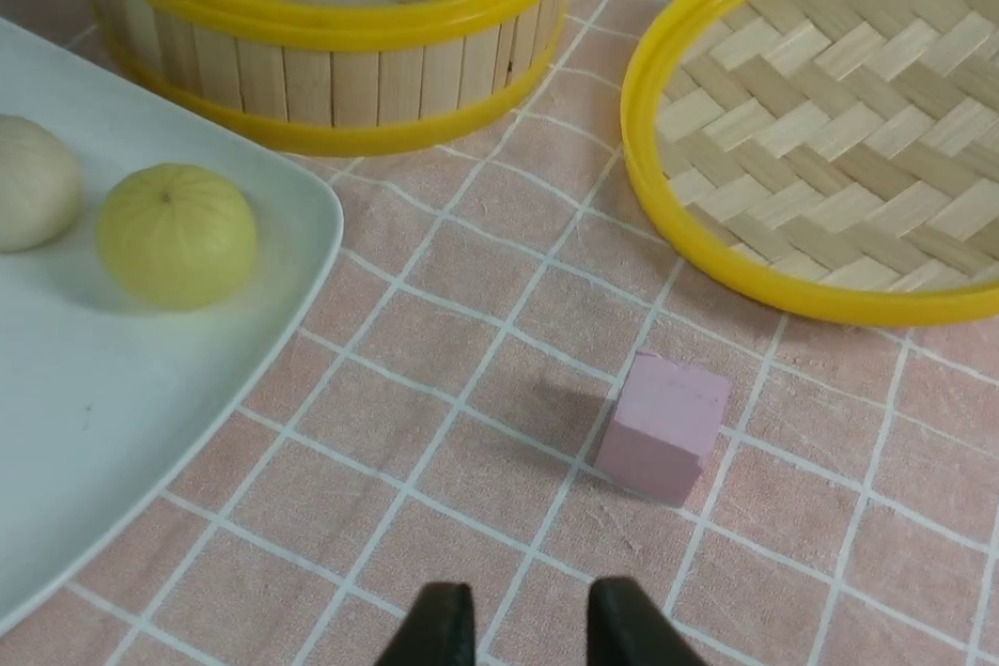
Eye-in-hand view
Toward the basket near x=346, y=76, the pink-purple cube near x=674, y=397 must move in the image in this vertical direction: up.
The side of the image the pink-purple cube near x=674, y=397 must move toward to reach the basket near x=346, y=76 is the left.
